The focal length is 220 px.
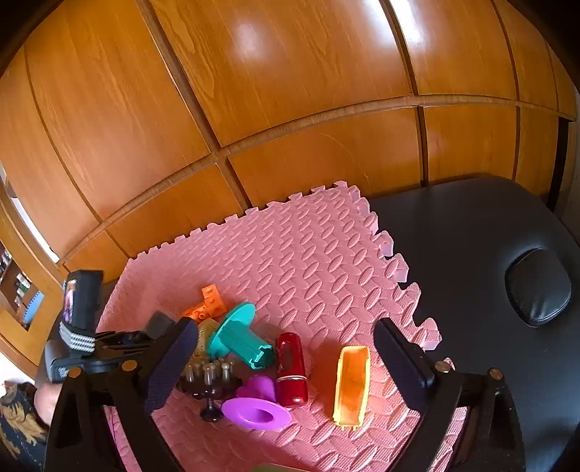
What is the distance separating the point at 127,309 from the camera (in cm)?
35.1

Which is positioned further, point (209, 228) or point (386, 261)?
point (209, 228)

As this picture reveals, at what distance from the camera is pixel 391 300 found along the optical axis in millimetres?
213

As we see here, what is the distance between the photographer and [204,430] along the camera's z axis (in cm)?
16.6

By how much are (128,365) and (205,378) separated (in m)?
0.12

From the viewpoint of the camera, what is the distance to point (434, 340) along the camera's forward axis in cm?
16.4

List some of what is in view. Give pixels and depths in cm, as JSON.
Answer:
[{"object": "red tube", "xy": [290, 366], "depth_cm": 17.4}, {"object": "purple flanged funnel", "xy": [257, 410], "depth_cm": 15.3}]

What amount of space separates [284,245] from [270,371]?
0.19 metres

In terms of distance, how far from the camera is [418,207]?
315 millimetres

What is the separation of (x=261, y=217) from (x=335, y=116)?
0.23m

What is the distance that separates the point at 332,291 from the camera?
0.25 m

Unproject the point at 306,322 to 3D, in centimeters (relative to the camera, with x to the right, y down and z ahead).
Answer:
(2.2, 7.4, 23.1)

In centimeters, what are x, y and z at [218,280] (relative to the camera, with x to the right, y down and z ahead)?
(-10.0, 4.1, 32.5)

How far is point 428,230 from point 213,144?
0.38 m

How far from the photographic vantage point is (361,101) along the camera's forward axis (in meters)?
0.31

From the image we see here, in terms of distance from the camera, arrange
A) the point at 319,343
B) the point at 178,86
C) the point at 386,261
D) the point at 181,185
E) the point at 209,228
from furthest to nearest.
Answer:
the point at 209,228 → the point at 181,185 → the point at 178,86 → the point at 386,261 → the point at 319,343

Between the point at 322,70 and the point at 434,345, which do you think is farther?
the point at 322,70

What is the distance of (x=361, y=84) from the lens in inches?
11.26
